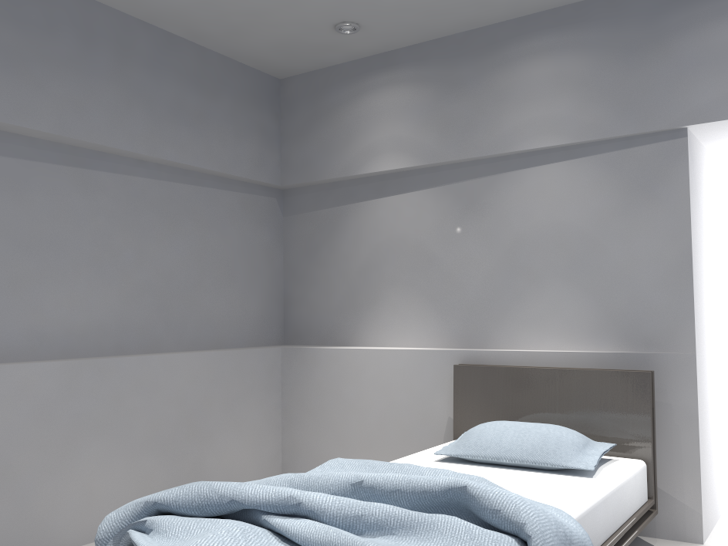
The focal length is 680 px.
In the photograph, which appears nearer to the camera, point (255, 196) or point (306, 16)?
point (306, 16)

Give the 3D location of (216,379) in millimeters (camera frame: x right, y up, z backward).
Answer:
(-867, -623, -4012)

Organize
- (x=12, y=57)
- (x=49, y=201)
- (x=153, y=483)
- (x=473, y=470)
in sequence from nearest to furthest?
(x=473, y=470)
(x=12, y=57)
(x=49, y=201)
(x=153, y=483)

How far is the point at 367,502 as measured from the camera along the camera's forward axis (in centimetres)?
201

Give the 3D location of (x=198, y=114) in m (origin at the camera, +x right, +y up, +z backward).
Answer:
(-0.99, 0.95, -4.12)

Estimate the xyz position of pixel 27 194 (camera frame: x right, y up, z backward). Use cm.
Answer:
(-164, 38, -334)

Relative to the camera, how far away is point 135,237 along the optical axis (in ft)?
12.6

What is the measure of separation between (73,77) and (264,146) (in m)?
1.41

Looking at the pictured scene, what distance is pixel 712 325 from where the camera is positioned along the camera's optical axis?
3.72 m

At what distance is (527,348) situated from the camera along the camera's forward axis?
377 cm

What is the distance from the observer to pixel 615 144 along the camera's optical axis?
11.6ft

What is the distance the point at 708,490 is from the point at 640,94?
2.01 meters

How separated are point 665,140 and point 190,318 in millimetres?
2803

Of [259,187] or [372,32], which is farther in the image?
[259,187]

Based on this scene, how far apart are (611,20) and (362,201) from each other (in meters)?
1.79

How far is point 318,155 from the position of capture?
4.56 m

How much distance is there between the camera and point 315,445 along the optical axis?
4.28 m

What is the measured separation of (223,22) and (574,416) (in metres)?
2.83

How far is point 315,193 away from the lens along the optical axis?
469 centimetres

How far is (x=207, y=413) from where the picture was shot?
156 inches

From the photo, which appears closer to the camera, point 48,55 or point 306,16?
point 48,55

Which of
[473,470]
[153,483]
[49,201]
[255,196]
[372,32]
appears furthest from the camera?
[255,196]

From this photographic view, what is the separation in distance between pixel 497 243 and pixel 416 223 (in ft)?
1.83
